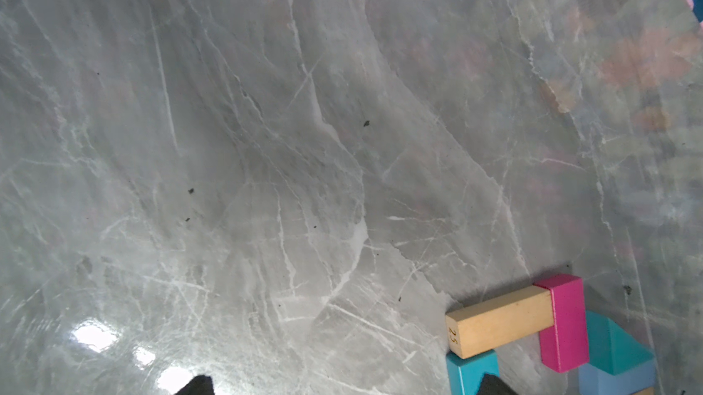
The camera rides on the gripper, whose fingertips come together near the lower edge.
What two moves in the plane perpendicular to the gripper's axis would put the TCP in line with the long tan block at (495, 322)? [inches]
3.7 in to the right; 1.8 in down
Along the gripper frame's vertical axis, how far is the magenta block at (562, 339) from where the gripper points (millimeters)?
66 mm down
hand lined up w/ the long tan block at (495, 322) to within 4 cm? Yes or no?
no
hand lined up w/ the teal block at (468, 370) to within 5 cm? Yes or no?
no
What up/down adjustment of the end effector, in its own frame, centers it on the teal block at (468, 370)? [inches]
2.8 in down
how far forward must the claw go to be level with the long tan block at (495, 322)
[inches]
3.0 in
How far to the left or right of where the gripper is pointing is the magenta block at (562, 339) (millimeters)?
148 mm to the right
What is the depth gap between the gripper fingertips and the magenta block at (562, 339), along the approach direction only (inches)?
3.2 in
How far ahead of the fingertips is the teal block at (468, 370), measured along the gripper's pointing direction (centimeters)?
6.1 cm
